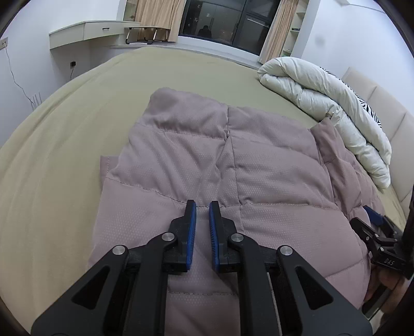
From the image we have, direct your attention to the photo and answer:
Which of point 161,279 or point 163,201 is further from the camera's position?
point 163,201

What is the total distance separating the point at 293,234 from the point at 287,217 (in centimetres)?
1.6

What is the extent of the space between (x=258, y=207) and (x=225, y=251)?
60mm

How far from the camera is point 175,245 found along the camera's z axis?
7.5cm

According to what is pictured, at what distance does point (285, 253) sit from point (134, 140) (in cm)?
14.8

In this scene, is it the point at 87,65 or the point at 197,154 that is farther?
the point at 87,65

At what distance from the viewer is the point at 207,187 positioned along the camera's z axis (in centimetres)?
12.8

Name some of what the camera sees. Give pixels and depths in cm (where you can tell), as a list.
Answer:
- rolled white duvet (331, 109): 51.8 cm
- large mauve quilted puffer jacket (233, 165): 13.7 cm
- olive bed (64, 134)
- beige headboard (382, 109)
- dark window (222, 23)
- wall desk (85, 34)

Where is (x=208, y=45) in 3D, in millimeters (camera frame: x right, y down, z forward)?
(63, -1999, 1962)

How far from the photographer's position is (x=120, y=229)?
100 millimetres

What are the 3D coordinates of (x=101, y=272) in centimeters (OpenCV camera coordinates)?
(-4.5, 4.5, 4.8)

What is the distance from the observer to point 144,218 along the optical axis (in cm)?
11.1

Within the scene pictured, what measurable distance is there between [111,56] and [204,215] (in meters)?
2.354

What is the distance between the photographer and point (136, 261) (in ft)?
0.203

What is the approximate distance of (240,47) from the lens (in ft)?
6.842

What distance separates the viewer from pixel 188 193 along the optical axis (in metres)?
0.127

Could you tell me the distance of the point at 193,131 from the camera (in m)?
0.155

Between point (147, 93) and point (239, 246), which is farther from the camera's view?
point (147, 93)
